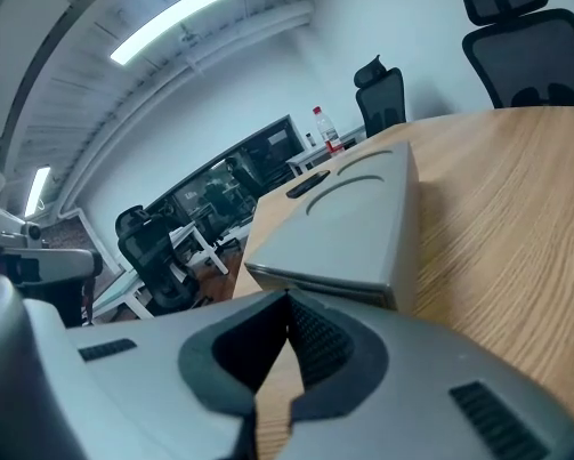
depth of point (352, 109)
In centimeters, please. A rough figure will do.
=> It's about 188 cm away.
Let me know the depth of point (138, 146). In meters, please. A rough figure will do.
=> About 2.19 m from the camera.
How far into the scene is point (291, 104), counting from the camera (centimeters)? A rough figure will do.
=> It's roughly 219 cm from the lens.
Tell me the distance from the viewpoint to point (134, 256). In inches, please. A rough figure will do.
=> I'd say 35 in.
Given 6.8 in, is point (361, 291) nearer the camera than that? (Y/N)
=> Y
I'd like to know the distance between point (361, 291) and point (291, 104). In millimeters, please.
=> Around 2848 mm.
